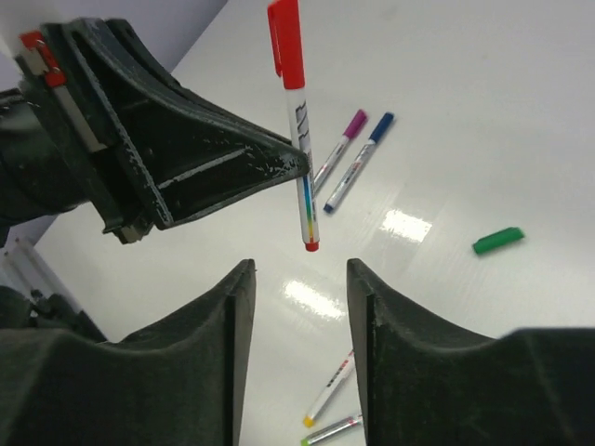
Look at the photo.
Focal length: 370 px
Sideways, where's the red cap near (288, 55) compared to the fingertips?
0.6 centimeters left.
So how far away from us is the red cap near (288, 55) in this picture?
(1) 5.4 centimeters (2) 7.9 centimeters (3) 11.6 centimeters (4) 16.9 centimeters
(4)
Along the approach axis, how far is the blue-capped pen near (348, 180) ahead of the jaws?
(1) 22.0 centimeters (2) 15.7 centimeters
(1)
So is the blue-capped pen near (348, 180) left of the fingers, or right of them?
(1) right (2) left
(1)
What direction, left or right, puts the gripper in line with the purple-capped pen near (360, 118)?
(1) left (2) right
(2)
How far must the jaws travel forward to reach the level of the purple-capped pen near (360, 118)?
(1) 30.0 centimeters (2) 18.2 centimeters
(1)
